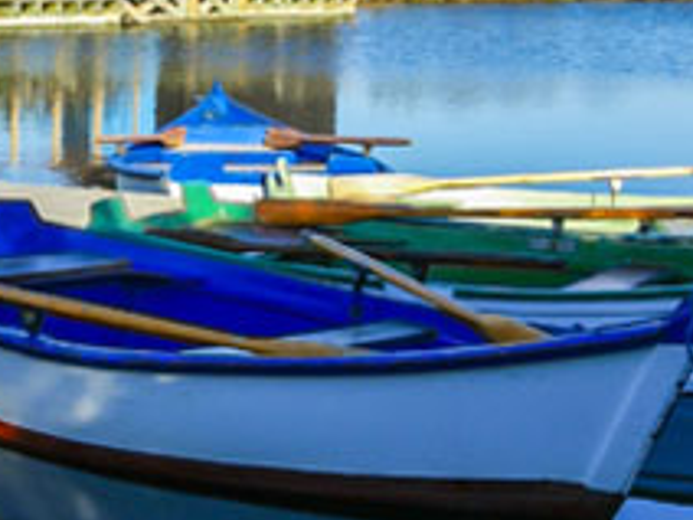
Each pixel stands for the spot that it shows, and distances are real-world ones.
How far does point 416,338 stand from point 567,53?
35894mm

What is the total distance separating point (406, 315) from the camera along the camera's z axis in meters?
9.51

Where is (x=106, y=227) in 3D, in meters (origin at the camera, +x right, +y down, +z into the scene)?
(-1.28, -0.17, 12.18)

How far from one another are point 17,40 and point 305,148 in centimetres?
2329

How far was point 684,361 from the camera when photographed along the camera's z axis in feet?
25.4

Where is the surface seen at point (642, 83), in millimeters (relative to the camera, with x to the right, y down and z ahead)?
(4776, -2873, 37685)

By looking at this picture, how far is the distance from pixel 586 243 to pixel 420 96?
21770mm

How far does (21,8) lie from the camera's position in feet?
149

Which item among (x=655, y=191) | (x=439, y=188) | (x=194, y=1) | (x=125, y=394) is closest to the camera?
(x=125, y=394)

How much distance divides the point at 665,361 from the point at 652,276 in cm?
368

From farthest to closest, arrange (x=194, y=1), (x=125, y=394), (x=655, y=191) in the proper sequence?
(x=194, y=1) > (x=655, y=191) > (x=125, y=394)

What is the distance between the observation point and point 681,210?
13.4 meters

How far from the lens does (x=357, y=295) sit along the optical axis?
31.9 feet

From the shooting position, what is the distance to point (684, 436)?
34.6 feet

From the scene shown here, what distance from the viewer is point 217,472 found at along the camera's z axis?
8819 mm

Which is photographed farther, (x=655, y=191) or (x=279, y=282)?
(x=655, y=191)

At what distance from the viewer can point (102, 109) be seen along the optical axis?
1160 inches

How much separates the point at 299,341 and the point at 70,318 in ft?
5.65

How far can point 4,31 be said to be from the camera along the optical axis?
142 feet

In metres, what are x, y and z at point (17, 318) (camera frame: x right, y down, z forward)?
(-1.47, 0.26, 10.19)

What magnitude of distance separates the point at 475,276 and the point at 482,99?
71.6ft

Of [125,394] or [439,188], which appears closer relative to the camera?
[125,394]

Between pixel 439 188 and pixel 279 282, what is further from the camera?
pixel 439 188
